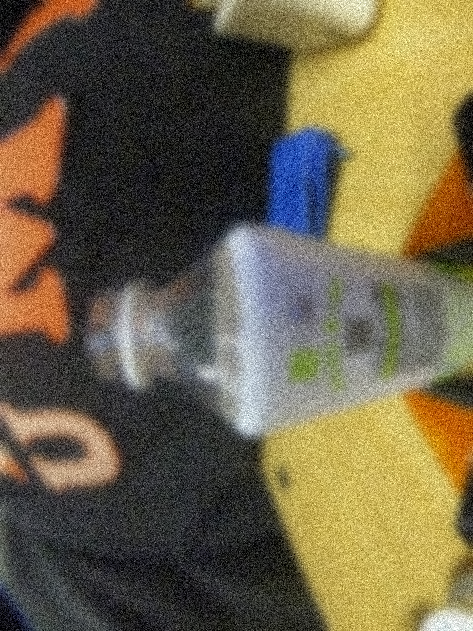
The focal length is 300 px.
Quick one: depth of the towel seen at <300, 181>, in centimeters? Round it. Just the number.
29
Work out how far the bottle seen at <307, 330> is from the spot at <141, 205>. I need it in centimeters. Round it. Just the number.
36
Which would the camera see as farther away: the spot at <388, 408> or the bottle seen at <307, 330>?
spot at <388, 408>
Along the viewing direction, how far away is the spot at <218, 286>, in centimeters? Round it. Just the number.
7
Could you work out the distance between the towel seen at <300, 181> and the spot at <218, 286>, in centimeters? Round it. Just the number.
27
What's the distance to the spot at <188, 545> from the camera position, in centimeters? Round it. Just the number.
60
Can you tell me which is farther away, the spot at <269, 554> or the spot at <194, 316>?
spot at <269, 554>
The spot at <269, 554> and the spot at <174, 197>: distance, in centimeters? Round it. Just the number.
89
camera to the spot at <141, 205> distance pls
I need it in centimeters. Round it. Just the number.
35
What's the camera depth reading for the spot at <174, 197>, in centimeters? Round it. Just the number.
36
